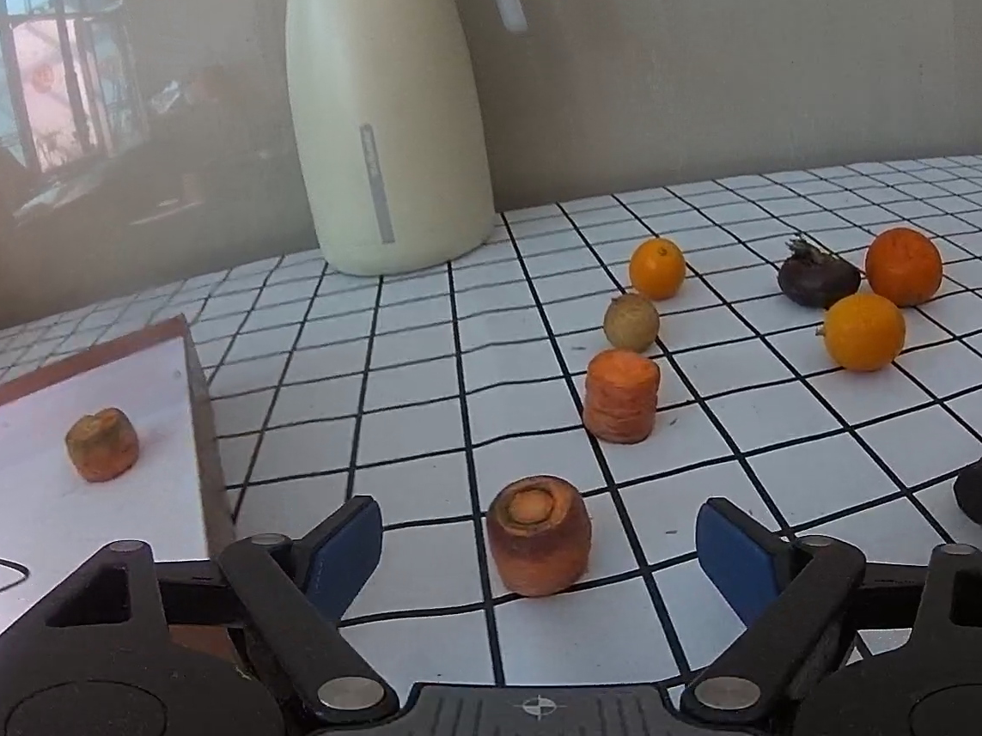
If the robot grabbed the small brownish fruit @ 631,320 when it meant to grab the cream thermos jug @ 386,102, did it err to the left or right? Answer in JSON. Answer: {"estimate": "right"}
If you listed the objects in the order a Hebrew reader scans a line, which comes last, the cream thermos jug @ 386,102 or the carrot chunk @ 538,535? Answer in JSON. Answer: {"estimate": "the cream thermos jug"}
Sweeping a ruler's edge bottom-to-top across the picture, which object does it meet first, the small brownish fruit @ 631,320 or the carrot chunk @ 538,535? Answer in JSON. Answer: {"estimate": "the carrot chunk"}
